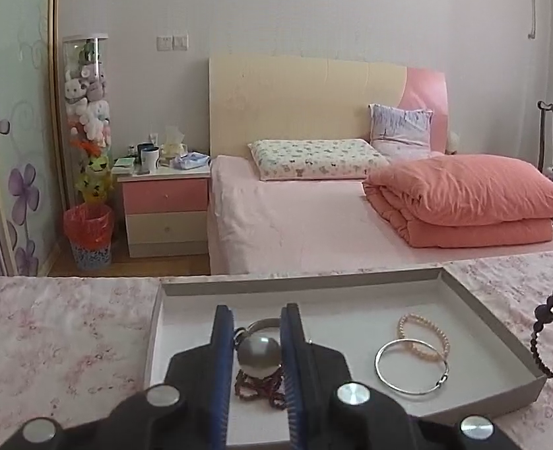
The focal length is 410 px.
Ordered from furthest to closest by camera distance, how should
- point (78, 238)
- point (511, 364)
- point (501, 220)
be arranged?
point (78, 238), point (501, 220), point (511, 364)

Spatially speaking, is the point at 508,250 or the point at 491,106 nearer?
the point at 508,250

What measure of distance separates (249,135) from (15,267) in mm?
1378

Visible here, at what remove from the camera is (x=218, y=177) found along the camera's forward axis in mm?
1892

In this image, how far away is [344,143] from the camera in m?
2.164

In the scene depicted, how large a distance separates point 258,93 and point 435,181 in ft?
3.942

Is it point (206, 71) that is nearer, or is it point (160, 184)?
point (160, 184)

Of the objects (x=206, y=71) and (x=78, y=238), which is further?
(x=206, y=71)

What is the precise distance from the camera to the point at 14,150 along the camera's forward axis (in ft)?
4.782

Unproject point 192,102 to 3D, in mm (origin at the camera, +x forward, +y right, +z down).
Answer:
(2144, -462, -676)

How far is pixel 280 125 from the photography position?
2202mm

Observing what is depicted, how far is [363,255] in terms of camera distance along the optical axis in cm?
122.5

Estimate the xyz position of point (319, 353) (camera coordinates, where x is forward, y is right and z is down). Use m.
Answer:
(0.092, 0.010, 0.030)

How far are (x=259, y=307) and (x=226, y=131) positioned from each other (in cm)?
185.7

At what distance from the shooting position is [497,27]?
230.9 cm

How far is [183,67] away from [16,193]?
110.9 centimetres

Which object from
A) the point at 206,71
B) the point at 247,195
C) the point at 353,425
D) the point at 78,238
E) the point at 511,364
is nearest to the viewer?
the point at 353,425

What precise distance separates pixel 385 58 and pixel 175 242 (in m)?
1.624

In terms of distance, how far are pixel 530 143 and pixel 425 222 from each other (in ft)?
7.265

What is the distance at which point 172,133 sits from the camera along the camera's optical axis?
84.69 inches

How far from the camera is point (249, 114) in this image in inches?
84.69

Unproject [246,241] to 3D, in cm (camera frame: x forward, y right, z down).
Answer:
(128.9, -9.5, 5.2)

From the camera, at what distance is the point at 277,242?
4.202ft
